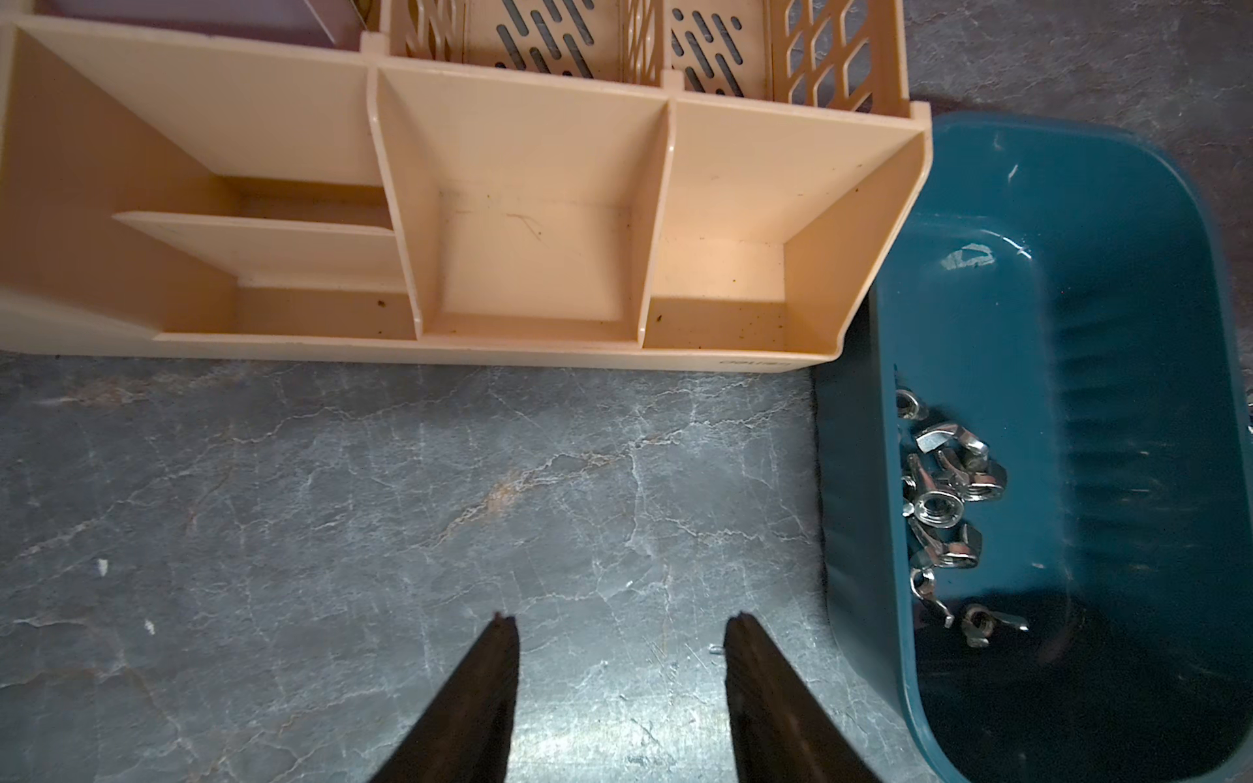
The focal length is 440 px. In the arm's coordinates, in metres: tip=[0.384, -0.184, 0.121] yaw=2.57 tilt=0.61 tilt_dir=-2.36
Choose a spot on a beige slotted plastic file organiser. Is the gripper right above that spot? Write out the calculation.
Beige slotted plastic file organiser: pixel (411, 199)
Where the gripper would land: (585, 535)
Gap right in the image ≈ -0.062 m
Gap up in the image ≈ 0.113 m
Image right, in the arm's axes = (cos(yaw), sin(yaw)) = (cos(2.57), sin(2.57)) = (-0.841, 0.541)
Image up, in the arm's axes = (-sin(yaw), cos(yaw)) = (-0.541, -0.841)
Move = gap right · image right + gap up · image up = -0.062 · (-0.841, 0.541) + 0.113 · (-0.541, -0.841) = (-0.009, -0.129) m
Target = tip + move = (0.384, -0.184) + (-0.009, -0.129) = (0.375, -0.313) m
Distance to move = √((-0.009)² + (-0.129)²) = 0.129 m
Lined up (within 0.02 m)? 0.129 ≥ 0.02, so no
